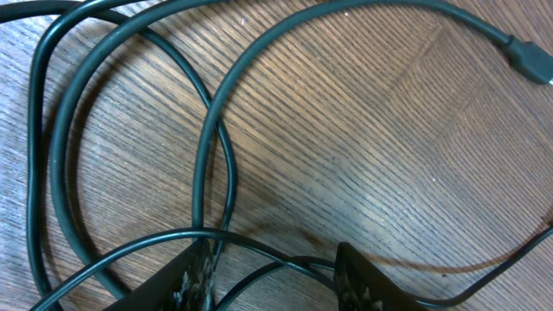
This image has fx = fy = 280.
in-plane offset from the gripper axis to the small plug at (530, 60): right 12.2 centimetres / up 5.5 centimetres
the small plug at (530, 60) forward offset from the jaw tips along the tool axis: 6.9 centimetres
